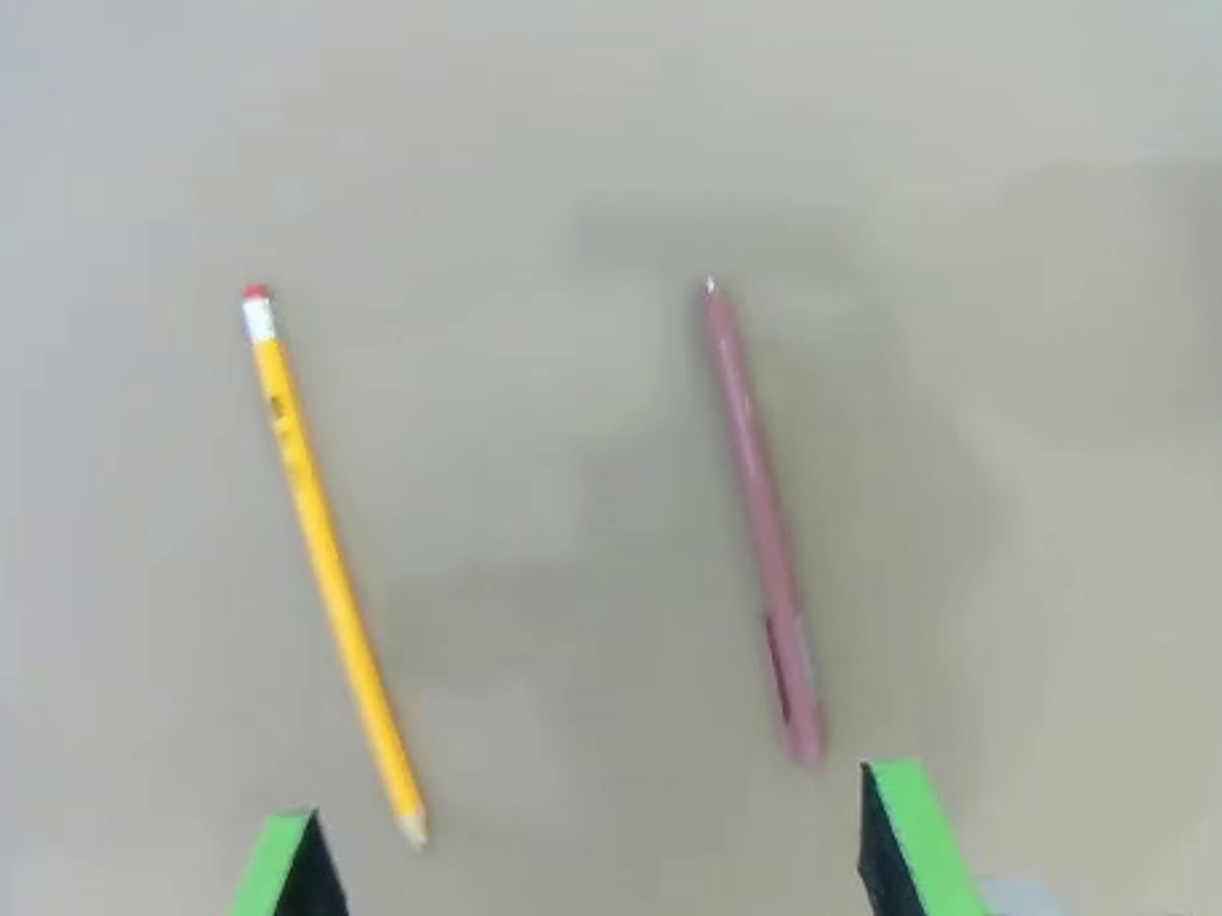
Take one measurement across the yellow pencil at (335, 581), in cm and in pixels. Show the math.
Real size ≈ 18.4 cm
Opposite edges: (247, 290), (416, 845)
Apparent size = sqrt((416 - 247)^2 + (845 - 290)^2) = 580 px
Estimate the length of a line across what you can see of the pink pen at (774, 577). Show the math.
Real size ≈ 14.2 cm
Opposite edges: (721, 291), (810, 765)
Apparent size = sqrt((810 - 721)^2 + (765 - 291)^2) = 482 px
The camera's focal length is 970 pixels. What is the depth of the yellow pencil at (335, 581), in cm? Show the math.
Distance = focal length * real size / apparent size = 970 * 18.4 / 580 = 30.8 cm
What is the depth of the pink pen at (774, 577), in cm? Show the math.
Distance = focal length * real size / apparent size = 970 * 14.2 / 482 = 28.6 cm
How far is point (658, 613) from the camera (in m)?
0.284
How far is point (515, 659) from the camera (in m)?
0.291
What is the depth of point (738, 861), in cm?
29.2
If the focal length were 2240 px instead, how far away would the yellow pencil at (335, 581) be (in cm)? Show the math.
Distance = focal length * real size / apparent size = 2240 * 18.4 / 580 = 71.1 cm
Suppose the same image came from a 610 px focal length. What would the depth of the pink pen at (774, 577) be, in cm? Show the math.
Distance = focal length * real size / apparent size = 610 * 14.2 / 482 = 18.0 cm
